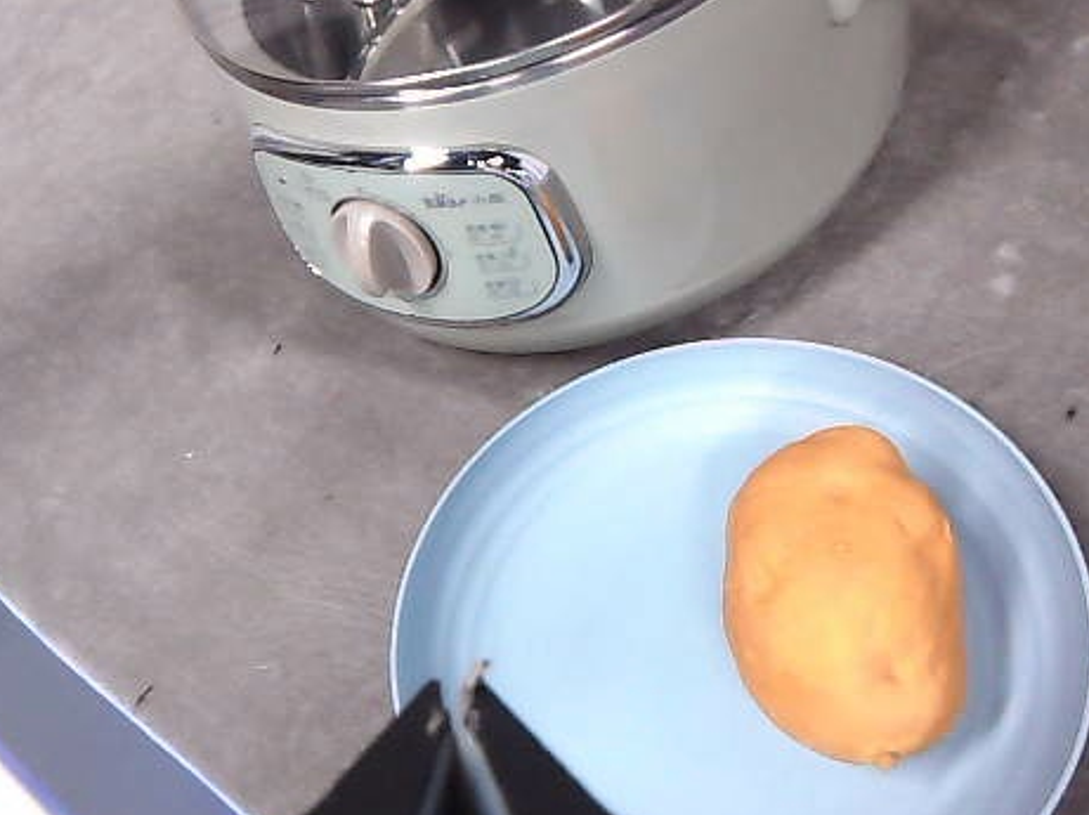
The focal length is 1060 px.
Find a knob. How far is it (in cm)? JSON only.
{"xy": [386, 251], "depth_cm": 34.6}
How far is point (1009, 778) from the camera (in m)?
0.281
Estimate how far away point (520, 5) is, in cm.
46.5
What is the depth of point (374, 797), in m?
0.098
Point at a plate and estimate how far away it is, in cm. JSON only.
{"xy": [565, 565], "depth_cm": 36.1}
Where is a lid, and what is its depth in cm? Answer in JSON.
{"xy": [414, 20], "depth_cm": 45.1}
